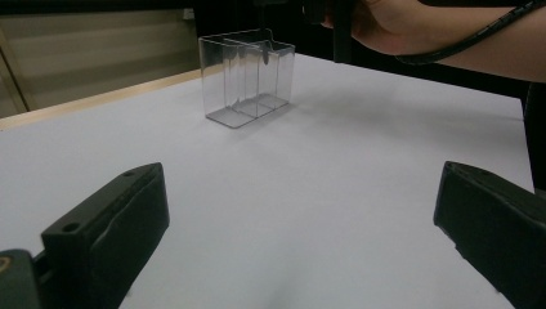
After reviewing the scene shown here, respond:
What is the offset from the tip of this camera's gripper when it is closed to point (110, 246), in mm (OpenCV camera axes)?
(-46, 13, -51)

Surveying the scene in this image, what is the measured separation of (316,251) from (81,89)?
1.627 m

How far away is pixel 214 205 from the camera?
0.770 ft

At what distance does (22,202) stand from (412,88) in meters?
0.587

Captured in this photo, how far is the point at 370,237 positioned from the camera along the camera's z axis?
215mm

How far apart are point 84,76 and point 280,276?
5.337 ft

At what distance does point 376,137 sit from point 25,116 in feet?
1.595

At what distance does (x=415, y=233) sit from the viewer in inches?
8.67

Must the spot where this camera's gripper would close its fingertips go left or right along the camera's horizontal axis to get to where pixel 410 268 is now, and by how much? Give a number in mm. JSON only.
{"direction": "right", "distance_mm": 85}

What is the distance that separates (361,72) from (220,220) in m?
0.502

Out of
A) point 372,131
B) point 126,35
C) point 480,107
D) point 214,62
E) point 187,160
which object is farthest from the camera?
point 126,35

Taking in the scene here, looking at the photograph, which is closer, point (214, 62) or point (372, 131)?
point (214, 62)

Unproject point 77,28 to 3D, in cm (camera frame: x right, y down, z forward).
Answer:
(-92.5, -59.6, 131.2)

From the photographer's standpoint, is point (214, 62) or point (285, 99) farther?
point (285, 99)

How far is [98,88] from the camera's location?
1483 mm

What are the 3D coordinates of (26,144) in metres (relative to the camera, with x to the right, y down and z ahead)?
(-0.262, -0.010, 0.294)

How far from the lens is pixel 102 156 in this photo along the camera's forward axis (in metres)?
0.285

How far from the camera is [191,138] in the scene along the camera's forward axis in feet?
1.072

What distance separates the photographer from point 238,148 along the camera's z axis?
31.5cm

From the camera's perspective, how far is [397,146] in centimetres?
33.9

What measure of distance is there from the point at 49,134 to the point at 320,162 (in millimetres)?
305

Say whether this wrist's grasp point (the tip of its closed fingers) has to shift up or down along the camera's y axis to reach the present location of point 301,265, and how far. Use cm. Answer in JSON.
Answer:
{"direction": "down", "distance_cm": 6.8}

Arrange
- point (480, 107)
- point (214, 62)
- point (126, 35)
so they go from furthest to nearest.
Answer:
1. point (126, 35)
2. point (480, 107)
3. point (214, 62)

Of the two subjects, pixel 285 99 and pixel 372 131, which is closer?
pixel 372 131

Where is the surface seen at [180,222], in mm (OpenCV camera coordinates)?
(-72, 52, 216)

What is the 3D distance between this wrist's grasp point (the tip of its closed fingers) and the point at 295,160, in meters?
0.188

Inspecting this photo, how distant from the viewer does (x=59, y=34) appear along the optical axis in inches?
49.66
